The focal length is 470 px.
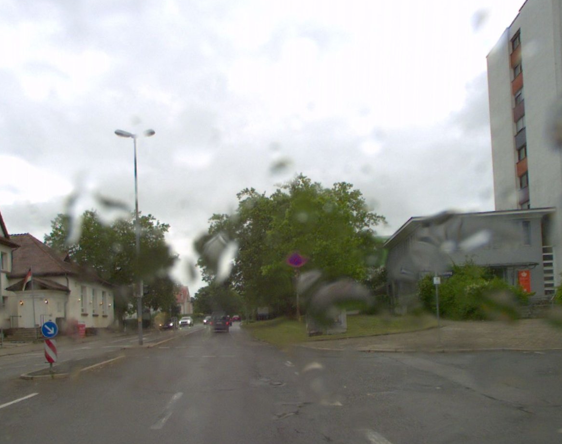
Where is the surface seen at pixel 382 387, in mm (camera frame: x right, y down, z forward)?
(2044, 3305, 9405)

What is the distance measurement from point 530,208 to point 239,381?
38296mm

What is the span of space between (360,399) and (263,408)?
6.08 feet

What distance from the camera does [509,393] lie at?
865 cm

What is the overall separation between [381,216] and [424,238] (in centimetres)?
1507

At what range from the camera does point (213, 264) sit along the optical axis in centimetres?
4643

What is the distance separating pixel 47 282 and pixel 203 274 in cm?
1634

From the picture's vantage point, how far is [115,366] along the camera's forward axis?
11727mm

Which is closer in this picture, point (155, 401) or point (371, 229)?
point (155, 401)

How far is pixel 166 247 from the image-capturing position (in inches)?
2234

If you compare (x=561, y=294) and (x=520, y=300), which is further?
(x=520, y=300)

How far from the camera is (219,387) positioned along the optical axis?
944cm

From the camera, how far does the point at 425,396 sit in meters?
8.27

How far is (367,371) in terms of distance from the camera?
11.5m

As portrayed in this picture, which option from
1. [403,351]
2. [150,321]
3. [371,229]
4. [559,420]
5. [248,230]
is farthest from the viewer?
[150,321]

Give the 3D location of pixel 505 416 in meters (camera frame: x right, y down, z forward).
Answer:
(3.14, 2.72, 6.69)

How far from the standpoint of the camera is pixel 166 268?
53168 mm

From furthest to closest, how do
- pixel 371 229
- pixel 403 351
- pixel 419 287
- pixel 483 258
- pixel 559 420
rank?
pixel 371 229, pixel 483 258, pixel 419 287, pixel 403 351, pixel 559 420

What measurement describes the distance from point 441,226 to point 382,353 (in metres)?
28.0

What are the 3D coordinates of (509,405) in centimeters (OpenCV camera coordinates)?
(355, 285, 745)

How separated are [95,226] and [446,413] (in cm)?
4991

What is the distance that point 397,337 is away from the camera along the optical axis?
21880mm

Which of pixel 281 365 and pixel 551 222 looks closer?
pixel 281 365
